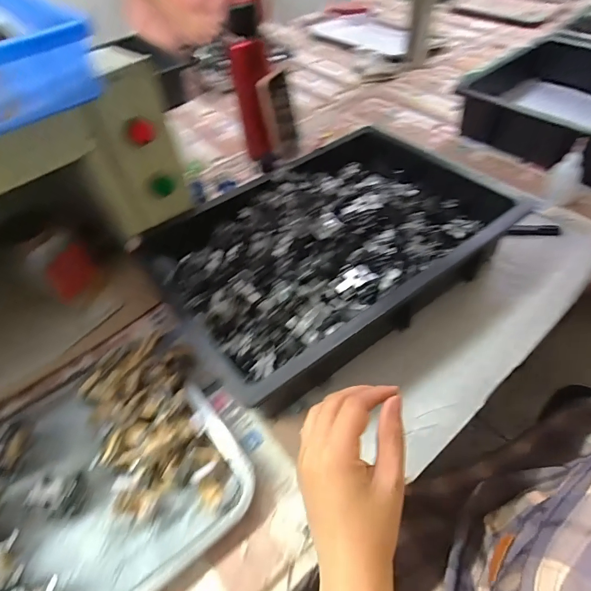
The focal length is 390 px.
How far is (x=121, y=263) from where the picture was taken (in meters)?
0.60

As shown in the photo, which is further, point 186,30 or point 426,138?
point 186,30

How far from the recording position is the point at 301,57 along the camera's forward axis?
104.5cm

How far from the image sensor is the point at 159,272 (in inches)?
21.77

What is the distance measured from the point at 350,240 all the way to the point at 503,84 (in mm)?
551

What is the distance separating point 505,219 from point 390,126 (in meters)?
0.45

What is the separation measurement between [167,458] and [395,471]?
25.1cm

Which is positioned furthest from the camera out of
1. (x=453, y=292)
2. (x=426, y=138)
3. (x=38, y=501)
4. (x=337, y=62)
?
(x=337, y=62)

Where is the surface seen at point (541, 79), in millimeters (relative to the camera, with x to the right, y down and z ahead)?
(502, -440, 805)

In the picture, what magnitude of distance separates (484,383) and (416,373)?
0.07 meters

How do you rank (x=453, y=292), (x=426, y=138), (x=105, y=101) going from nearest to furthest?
(x=105, y=101), (x=453, y=292), (x=426, y=138)

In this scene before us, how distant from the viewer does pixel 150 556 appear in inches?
14.30

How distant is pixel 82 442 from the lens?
1.448 feet

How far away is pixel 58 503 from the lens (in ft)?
1.24

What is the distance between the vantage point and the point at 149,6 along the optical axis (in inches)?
41.54

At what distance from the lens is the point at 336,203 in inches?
21.59

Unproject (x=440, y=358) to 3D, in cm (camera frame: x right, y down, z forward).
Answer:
(17.2, 7.4, 46.7)

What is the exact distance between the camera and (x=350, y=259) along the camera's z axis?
1.640 ft

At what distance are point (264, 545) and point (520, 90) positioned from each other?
0.93m

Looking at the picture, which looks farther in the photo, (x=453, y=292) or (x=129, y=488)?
(x=453, y=292)

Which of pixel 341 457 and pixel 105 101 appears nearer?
pixel 341 457

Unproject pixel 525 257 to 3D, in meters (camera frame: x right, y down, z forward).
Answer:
(0.327, -0.054, 0.560)

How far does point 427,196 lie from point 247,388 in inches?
15.38
